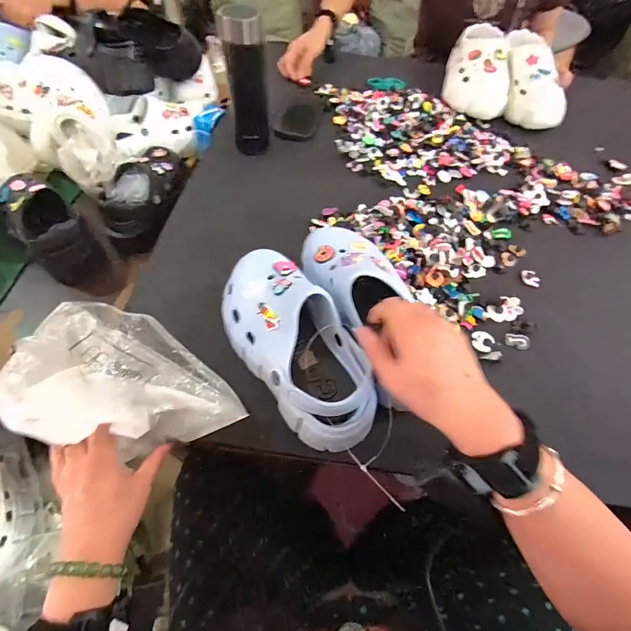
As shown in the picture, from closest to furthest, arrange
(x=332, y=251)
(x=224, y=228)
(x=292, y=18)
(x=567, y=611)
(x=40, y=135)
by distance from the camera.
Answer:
(x=567, y=611) < (x=332, y=251) < (x=224, y=228) < (x=40, y=135) < (x=292, y=18)

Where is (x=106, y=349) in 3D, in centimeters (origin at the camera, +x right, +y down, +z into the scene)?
(-24.2, 3.9, 41.3)

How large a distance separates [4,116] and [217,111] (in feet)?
1.557

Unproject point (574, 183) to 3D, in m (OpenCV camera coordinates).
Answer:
(0.487, -0.249, 0.672)

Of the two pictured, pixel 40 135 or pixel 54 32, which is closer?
pixel 40 135

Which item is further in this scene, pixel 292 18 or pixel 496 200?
pixel 292 18

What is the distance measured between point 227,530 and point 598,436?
0.945 m

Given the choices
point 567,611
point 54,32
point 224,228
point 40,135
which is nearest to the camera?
point 567,611

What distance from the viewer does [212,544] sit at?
490mm

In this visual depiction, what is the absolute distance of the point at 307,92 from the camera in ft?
2.741

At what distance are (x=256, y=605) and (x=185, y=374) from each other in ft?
1.007

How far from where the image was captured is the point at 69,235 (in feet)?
1.997

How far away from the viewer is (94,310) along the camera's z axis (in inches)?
17.99

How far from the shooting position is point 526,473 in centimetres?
26.9

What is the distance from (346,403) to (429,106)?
2.338ft

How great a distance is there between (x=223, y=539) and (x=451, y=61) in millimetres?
1051

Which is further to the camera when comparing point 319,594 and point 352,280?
point 319,594

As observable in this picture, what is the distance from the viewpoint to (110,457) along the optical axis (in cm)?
35.7

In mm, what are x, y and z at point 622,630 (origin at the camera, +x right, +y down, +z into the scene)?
(229, 235, 266)

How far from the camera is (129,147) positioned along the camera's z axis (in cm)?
73.4

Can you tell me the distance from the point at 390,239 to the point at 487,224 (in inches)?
7.12

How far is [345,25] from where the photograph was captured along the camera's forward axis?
2.006 m

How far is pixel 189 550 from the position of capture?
483 mm
